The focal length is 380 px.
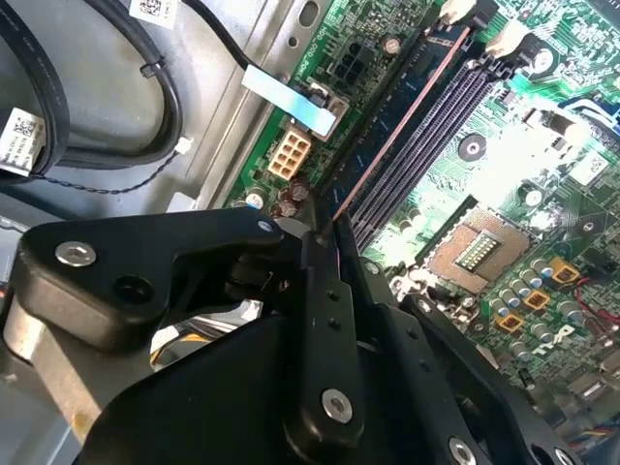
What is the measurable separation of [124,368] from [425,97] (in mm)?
135

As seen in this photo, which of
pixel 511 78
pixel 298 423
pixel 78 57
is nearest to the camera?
pixel 298 423

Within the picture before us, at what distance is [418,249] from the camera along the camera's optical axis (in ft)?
0.61

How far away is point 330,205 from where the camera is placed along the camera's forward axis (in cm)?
15.3

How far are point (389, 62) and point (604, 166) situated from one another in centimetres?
10.8

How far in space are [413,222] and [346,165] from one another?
0.04 m

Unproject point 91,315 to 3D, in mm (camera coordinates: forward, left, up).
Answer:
(63, 36, -14)

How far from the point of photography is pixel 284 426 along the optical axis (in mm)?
63

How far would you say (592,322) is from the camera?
0.695ft

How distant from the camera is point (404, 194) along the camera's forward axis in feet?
0.55

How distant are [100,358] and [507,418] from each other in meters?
0.08

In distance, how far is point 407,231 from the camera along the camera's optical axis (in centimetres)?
17.9

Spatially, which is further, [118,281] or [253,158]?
[253,158]

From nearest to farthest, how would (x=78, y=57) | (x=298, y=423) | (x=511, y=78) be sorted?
(x=298, y=423) → (x=511, y=78) → (x=78, y=57)

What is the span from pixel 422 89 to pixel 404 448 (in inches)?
4.23

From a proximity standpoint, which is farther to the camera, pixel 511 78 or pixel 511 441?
pixel 511 78

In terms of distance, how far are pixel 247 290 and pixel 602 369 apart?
23.7 cm

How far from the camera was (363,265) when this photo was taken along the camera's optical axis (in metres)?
0.12

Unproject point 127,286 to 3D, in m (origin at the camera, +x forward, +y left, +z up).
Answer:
(0.070, 0.034, -0.010)

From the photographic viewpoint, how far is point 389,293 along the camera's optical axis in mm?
115

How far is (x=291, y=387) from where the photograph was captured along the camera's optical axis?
0.218 ft

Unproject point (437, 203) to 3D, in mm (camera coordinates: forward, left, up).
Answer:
(175, -59, 13)
